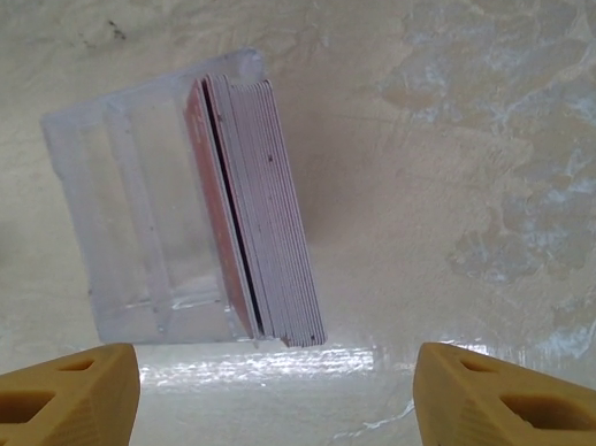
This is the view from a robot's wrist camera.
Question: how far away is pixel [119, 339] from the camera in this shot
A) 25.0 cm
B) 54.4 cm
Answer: A

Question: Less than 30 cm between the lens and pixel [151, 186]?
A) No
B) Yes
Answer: B

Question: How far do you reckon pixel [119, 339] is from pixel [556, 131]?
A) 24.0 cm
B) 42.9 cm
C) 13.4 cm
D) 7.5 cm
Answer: A

